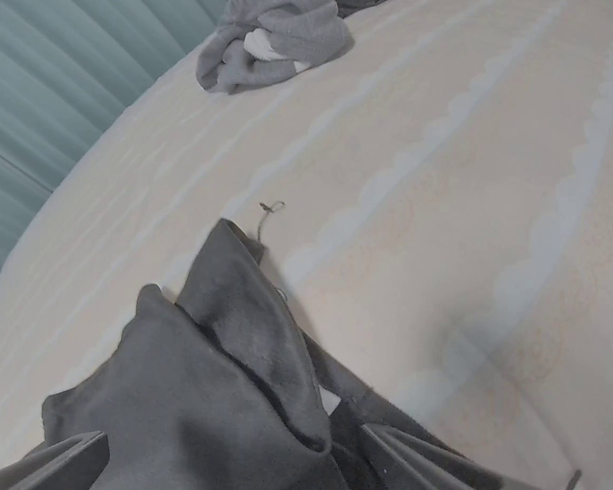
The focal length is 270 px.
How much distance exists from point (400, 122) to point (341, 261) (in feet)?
0.337

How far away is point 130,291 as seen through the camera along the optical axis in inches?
7.19

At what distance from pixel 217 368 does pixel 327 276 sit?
0.209ft

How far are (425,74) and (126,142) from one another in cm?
54.2

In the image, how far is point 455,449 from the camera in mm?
72

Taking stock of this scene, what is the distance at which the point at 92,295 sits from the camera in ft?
0.677

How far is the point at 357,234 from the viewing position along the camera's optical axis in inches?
5.30

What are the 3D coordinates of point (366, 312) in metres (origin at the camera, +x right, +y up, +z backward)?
(0.025, -0.026, -0.111)

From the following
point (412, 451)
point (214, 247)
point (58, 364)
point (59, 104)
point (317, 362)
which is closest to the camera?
point (412, 451)

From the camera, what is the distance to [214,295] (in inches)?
4.79

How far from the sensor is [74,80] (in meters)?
0.891

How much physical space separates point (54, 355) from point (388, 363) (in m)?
0.300

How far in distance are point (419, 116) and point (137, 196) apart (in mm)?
285

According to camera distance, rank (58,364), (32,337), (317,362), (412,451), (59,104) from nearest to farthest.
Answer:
(412,451), (317,362), (58,364), (32,337), (59,104)

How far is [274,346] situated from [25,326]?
1.446ft

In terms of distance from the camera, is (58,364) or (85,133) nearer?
(58,364)

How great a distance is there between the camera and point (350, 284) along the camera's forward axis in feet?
0.398

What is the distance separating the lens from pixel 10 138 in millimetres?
795

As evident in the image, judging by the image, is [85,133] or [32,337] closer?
[32,337]

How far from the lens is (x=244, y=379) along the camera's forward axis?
9.6 cm

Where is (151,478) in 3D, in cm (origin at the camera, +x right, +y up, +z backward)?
(-6.3, -10.3, -8.0)

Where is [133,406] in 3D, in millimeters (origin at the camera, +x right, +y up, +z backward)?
(-87, -83, -107)

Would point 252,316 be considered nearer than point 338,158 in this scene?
Yes
